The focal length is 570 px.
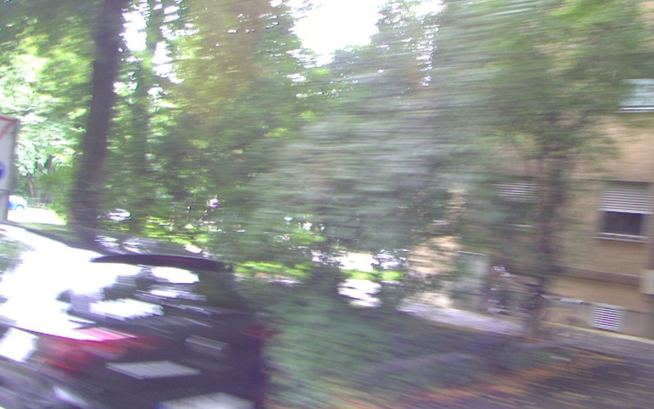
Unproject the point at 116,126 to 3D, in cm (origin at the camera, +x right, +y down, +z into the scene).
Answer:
(-347, -122, 1009)

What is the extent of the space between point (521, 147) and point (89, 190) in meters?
6.48

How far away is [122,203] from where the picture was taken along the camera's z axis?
1218cm

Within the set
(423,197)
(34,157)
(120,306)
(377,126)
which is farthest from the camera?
(34,157)

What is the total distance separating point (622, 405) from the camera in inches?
232

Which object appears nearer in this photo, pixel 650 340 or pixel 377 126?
pixel 377 126

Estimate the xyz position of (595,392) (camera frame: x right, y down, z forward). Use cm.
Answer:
(329, 220, 645)

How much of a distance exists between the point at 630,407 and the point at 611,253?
7.00 meters

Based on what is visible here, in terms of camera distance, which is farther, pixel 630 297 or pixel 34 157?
pixel 34 157

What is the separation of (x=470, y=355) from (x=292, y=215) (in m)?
3.07

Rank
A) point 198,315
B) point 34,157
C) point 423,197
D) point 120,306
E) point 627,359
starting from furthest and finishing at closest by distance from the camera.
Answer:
point 34,157, point 627,359, point 423,197, point 198,315, point 120,306

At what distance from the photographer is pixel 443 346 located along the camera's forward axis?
7.39 meters

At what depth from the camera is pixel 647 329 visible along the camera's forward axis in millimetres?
11320

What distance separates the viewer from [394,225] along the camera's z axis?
485 centimetres

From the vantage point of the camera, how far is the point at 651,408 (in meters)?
5.90

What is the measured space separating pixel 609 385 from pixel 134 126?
8854mm

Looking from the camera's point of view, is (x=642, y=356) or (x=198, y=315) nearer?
(x=198, y=315)

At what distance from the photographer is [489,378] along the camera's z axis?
21.4 feet

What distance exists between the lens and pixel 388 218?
4740 mm

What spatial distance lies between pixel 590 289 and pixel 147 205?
9.86m

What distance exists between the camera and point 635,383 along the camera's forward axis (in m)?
6.94

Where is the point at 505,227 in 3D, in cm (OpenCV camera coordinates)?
(240, 29, 740)

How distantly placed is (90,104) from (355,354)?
19.0 ft
